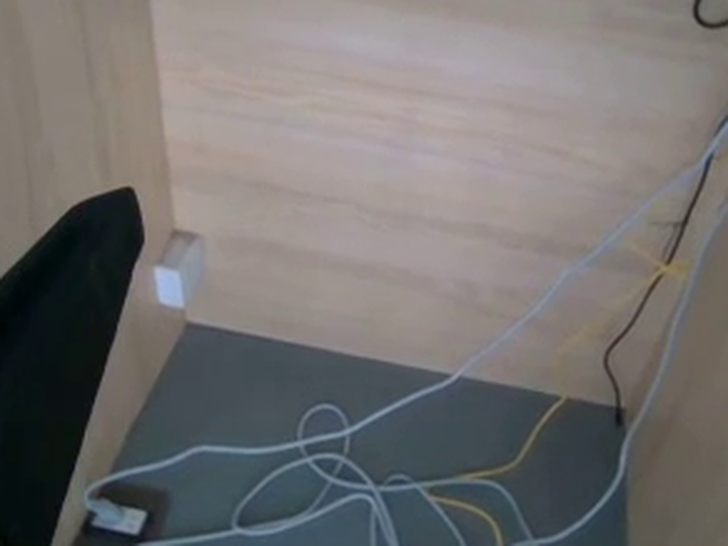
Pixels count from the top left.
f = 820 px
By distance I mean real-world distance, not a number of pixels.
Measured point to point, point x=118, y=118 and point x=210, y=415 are 48.8cm apart.
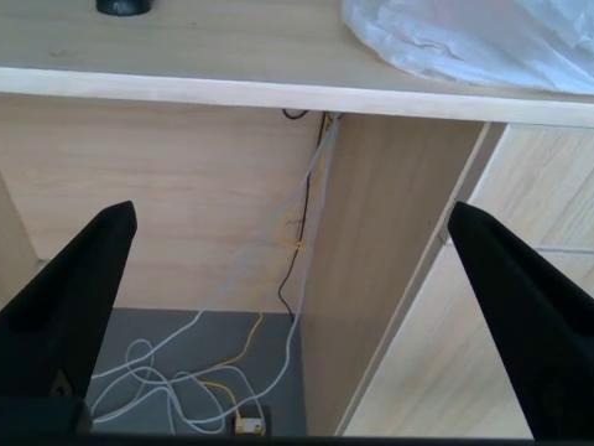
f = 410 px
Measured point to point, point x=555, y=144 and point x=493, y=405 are 50.4cm apart.
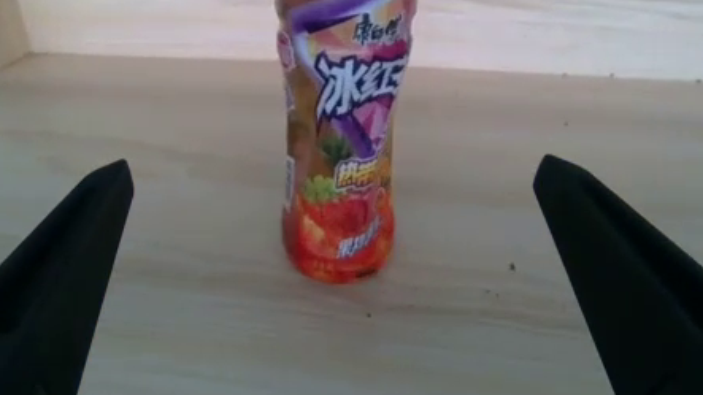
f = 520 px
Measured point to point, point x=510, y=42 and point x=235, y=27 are 31.0cm apart.
